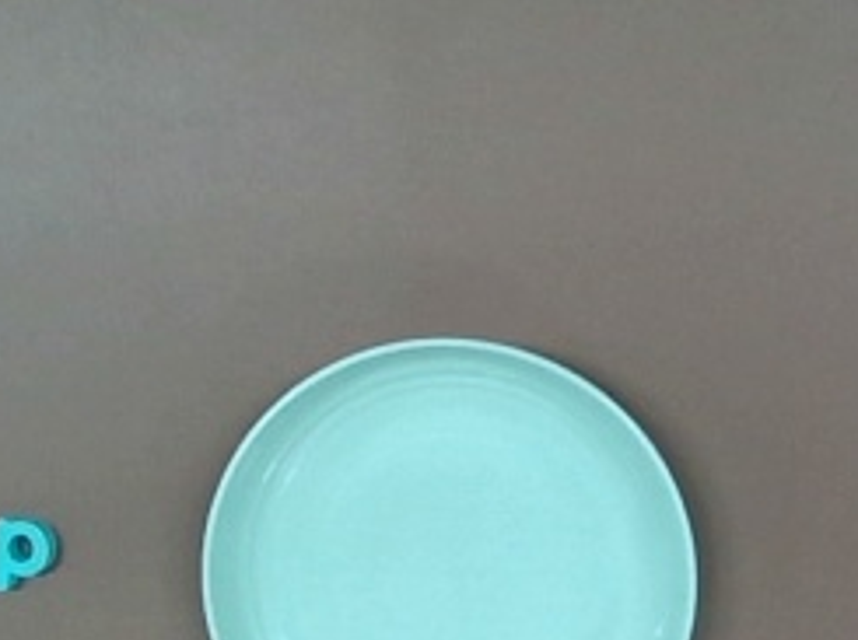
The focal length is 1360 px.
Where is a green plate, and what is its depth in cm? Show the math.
Position in the image: (446, 578)
Endpoints: (201, 578), (698, 578)
Size in the image = 698 - 201 = 497 px
Physical size: about 20.0 cm
Depth = focal length * physical size / size in the image = 1360 * 20.0 / 497 = 54.7 cm
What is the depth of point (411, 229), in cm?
54.4
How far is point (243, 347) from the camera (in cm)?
55.4
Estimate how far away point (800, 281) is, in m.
0.55
